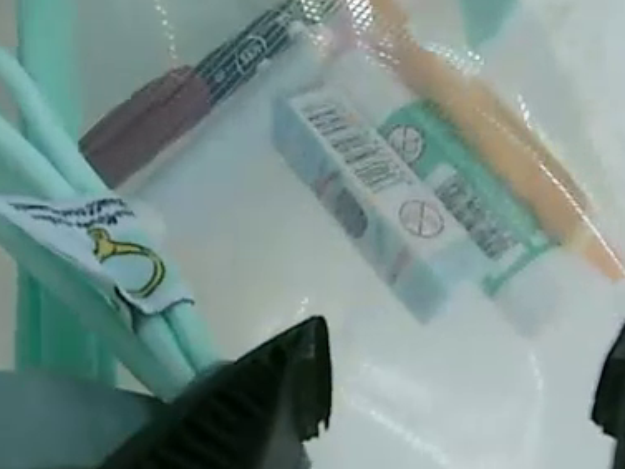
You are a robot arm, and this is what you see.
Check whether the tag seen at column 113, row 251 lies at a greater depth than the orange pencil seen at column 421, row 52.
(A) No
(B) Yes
(A) No

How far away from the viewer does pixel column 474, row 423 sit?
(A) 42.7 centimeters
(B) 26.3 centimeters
(B) 26.3 centimeters

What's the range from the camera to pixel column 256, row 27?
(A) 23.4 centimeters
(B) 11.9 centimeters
(A) 23.4 centimeters

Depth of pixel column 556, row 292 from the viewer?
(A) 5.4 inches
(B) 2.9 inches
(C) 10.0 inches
(C) 10.0 inches

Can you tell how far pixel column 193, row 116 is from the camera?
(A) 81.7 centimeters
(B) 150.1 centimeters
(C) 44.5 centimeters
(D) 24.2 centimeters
(D) 24.2 centimeters

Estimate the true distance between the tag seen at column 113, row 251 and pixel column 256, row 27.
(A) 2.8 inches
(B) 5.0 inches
(B) 5.0 inches

